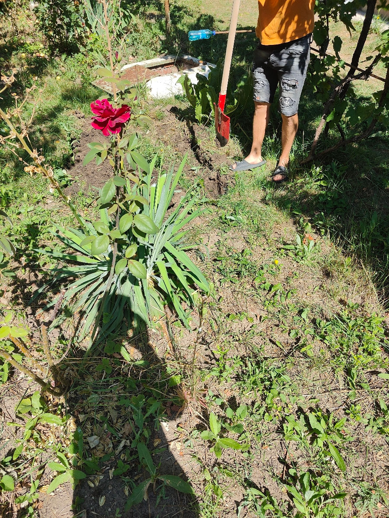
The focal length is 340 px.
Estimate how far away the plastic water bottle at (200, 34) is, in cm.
414.8
